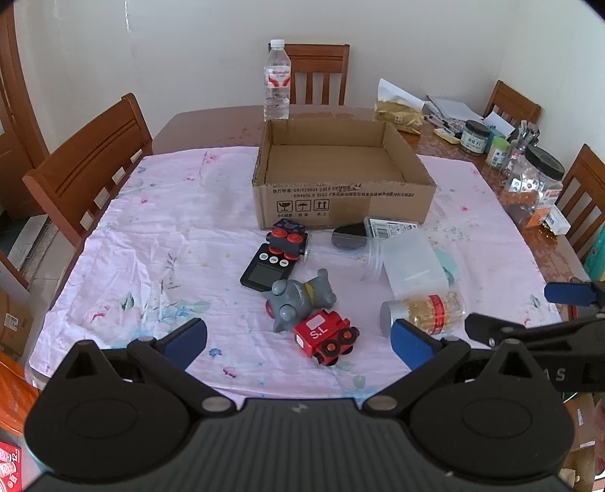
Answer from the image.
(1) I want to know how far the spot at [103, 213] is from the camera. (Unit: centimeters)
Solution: Maybe 42.2 centimeters.
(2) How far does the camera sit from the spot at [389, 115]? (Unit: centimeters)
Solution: 62.4 centimeters from the camera.
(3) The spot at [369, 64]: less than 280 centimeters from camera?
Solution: Yes.
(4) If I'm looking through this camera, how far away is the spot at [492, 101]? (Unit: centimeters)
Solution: Depth: 115.4 centimeters.
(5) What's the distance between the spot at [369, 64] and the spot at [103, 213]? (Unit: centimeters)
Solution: About 136.5 centimeters apart.
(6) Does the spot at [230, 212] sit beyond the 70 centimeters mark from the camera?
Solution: No.
